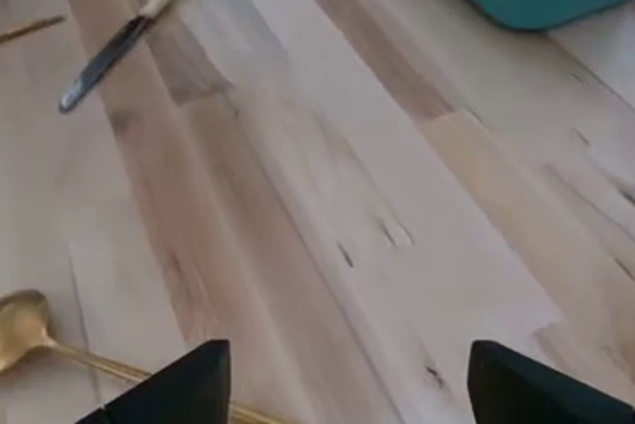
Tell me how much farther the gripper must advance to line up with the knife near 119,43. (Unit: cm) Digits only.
34.3
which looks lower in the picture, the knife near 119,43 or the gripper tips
the gripper tips
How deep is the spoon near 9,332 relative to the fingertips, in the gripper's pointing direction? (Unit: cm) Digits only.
14.3
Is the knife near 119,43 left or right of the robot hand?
left
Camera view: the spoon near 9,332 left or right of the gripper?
left
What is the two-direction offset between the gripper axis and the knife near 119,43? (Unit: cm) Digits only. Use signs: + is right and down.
(-14.7, -6.6)
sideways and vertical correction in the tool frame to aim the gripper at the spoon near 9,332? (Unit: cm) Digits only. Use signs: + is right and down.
(-15.3, 6.8)
